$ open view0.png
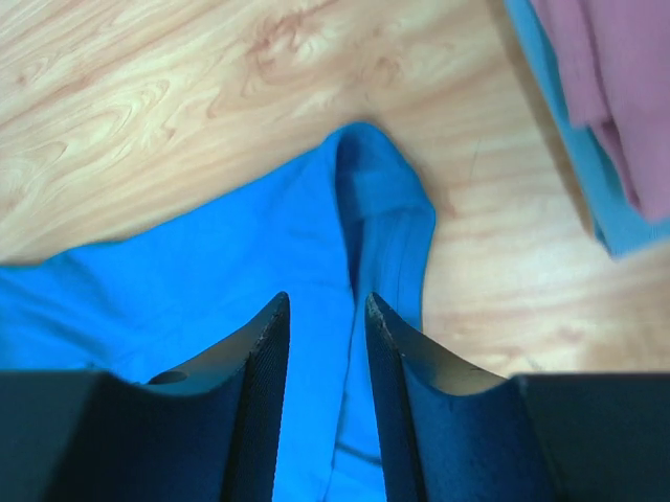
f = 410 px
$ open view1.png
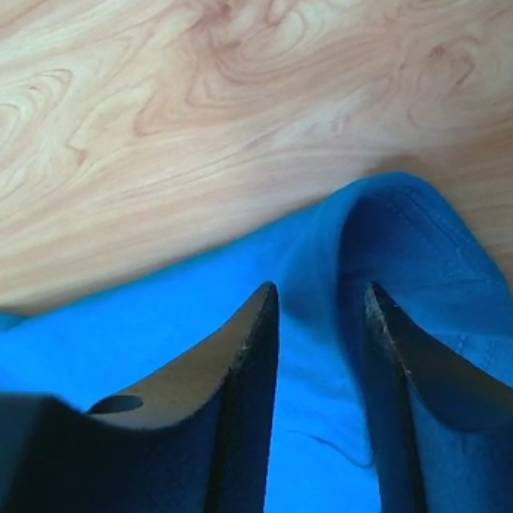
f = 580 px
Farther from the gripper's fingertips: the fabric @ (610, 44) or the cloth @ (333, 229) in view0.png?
The fabric
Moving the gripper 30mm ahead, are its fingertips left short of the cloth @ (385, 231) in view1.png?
No
